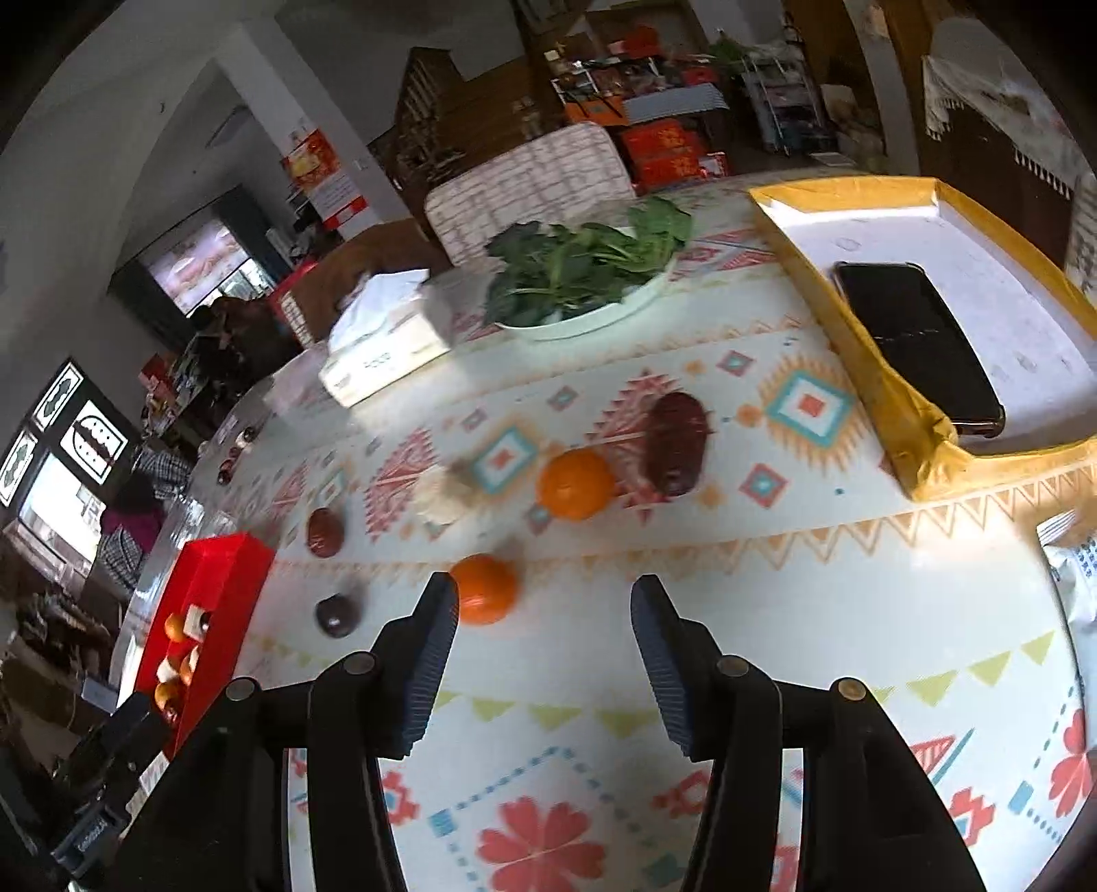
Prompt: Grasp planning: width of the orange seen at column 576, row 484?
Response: 37 mm

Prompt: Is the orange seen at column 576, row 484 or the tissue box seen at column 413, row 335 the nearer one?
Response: The orange

